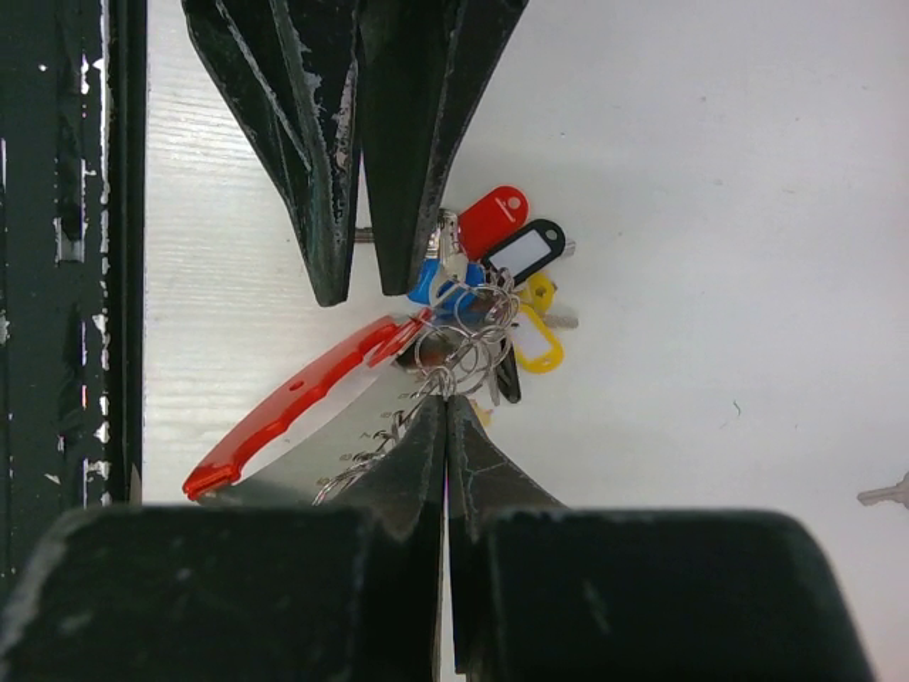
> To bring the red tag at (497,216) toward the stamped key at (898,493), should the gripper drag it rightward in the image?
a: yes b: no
a
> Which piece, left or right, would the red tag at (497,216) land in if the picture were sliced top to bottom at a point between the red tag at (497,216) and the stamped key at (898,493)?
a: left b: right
a
